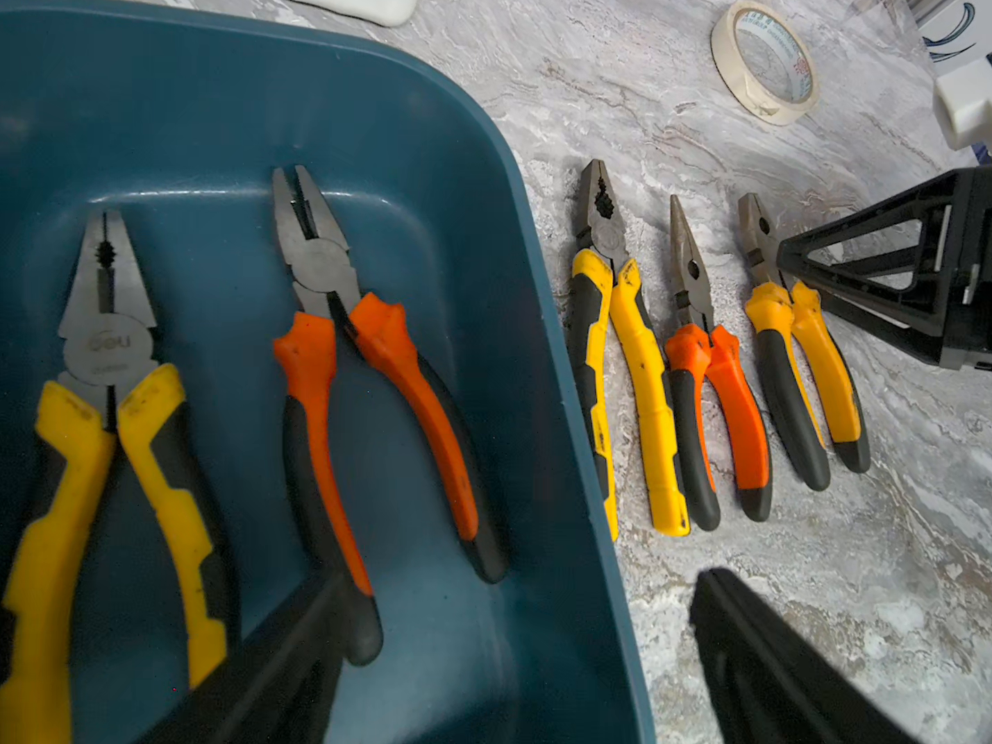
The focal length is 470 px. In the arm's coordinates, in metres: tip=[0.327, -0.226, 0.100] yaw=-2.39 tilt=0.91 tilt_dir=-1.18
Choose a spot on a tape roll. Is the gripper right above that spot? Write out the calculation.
Tape roll: at (765, 56)
Spot straight below the gripper: (428, 571)
Error right in the picture ≈ 0.247 m
Error up in the picture ≈ 0.345 m
Picture right, in the arm's axes = (cos(yaw), sin(yaw)) = (cos(-2.39), sin(-2.39)) = (-0.731, -0.683)
Picture up, in the arm's axes = (-sin(yaw), cos(yaw)) = (0.683, -0.731)
Move = error right × picture right + error up × picture up = 0.247 × (-0.731, -0.683) + 0.345 × (0.683, -0.731) = (0.055, -0.421) m
New position = tip + move = (0.327, -0.226) + (0.055, -0.421) = (0.382, -0.647) m
Distance to move = √(0.055² + (-0.421)²) = 0.425 m
Lined up (within 0.02 m)? 0.425 ≥ 0.02, so no
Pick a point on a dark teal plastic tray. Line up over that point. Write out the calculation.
Dark teal plastic tray: at (48, 108)
Spot straight below the gripper: (428, 571)
Error right in the picture ≈ -0.124 m
Error up in the picture ≈ 0.116 m
Picture right, in the arm's axes = (cos(yaw), sin(yaw)) = (cos(-2.39), sin(-2.39)) = (-0.731, -0.683)
Picture up, in the arm's axes = (-sin(yaw), cos(yaw)) = (0.683, -0.731)
Move = error right × picture right + error up × picture up = -0.124 × (-0.731, -0.683) + 0.116 × (0.683, -0.731) = (0.170, 0.000) m
New position = tip + move = (0.327, -0.226) + (0.170, 0.000) = (0.497, -0.226) m
Distance to move = √(0.170² + 0.000²) = 0.170 m
Lined up before moving (within 0.02 m)? 0.170 ≥ 0.02, so no
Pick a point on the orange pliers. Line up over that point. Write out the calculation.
Orange pliers: at (372, 322)
Spot straight below the gripper: (428, 571)
Error right in the picture ≈ -0.030 m
Error up in the picture ≈ 0.079 m
Picture right, in the arm's axes = (cos(yaw), sin(yaw)) = (cos(-2.39), sin(-2.39)) = (-0.731, -0.683)
Picture up, in the arm's axes = (-sin(yaw), cos(yaw)) = (0.683, -0.731)
Move = error right × picture right + error up × picture up = -0.030 × (-0.731, -0.683) + 0.079 × (0.683, -0.731) = (0.076, -0.037) m
New position = tip + move = (0.327, -0.226) + (0.076, -0.037) = (0.403, -0.263) m
Distance to move = √(0.076² + (-0.037)²) = 0.085 m
Lined up before moving (within 0.02 m)? 0.085 ≥ 0.02, so no
